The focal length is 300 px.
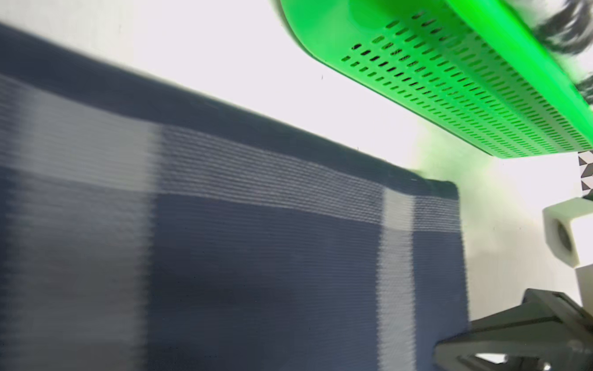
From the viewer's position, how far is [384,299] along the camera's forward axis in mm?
184

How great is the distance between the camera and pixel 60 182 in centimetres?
10.4

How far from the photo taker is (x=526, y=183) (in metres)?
0.423

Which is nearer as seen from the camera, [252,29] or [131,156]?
[131,156]

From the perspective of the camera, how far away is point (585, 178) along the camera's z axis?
0.625 metres

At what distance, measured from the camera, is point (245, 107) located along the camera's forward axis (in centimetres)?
16.7

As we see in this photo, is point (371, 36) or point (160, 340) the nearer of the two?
point (160, 340)

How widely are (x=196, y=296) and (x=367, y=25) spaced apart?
0.146 metres

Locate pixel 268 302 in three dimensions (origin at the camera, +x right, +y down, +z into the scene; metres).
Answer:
(-0.014, 0.054, 0.139)

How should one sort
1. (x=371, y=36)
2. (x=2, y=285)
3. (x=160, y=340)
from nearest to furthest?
(x=2, y=285) → (x=160, y=340) → (x=371, y=36)

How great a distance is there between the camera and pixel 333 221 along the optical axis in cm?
17.4

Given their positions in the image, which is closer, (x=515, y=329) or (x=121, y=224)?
(x=121, y=224)

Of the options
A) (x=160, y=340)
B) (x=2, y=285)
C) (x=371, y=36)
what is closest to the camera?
(x=2, y=285)

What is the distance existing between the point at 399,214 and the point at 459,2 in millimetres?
123

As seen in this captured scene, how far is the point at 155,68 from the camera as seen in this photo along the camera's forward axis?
14.2 cm

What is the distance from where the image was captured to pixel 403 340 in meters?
0.186

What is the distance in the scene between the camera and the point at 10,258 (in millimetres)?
90

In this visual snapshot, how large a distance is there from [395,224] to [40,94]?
0.641 feet

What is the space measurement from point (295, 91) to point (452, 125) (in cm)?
15.7

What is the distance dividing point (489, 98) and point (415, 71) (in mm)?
62

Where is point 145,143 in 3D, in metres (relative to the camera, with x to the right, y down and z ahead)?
(-0.063, -0.016, 0.124)

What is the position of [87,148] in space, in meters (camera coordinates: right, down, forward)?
(-0.079, -0.013, 0.111)

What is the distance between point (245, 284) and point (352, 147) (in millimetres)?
122
